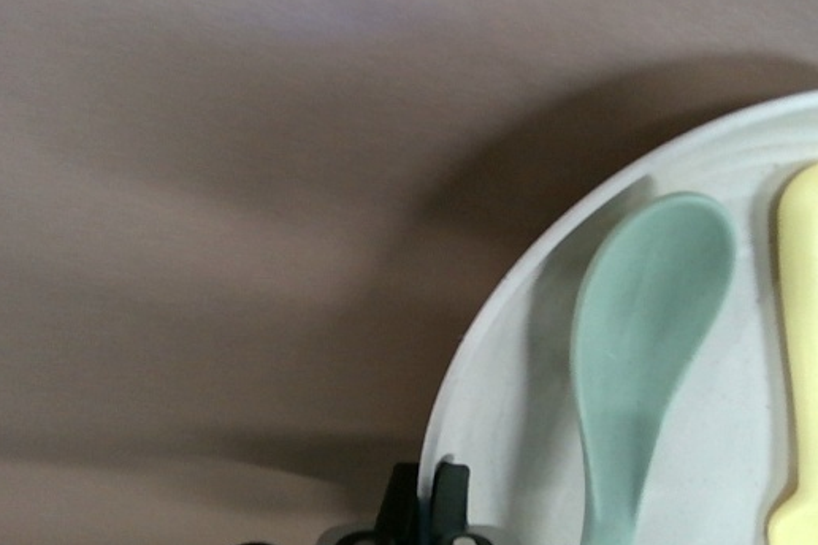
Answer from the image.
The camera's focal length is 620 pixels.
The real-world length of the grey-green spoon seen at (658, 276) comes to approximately 7.4 centimetres.
